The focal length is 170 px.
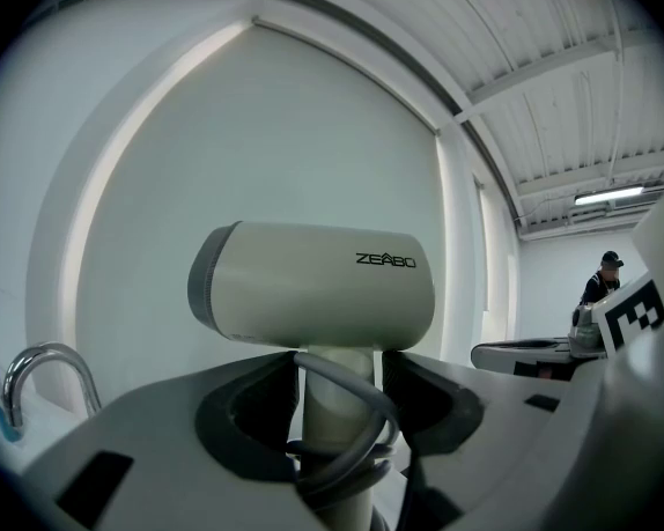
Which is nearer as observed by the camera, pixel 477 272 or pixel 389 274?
pixel 389 274

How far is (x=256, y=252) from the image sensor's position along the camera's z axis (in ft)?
0.242

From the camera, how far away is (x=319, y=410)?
0.217 feet

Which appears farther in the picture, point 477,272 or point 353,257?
point 477,272

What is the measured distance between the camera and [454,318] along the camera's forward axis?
2.815 ft

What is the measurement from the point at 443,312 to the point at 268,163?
109.0 cm

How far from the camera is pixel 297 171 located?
489 mm

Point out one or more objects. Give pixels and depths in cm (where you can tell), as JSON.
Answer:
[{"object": "person", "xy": [600, 280]}, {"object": "hair dryer", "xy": [314, 286], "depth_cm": 6.9}]

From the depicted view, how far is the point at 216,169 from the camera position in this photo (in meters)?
0.376

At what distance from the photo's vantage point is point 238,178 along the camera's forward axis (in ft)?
1.325

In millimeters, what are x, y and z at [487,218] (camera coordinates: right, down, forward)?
(1748, -545, 1536)

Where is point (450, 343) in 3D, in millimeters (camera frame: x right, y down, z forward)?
(684, 449, 840)

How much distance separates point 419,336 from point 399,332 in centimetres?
1.3

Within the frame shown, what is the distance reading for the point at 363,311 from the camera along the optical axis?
6.9 centimetres

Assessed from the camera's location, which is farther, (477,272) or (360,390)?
(477,272)

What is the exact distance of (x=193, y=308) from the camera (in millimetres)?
74

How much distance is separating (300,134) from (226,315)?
63.3cm

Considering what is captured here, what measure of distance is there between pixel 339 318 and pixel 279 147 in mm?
573
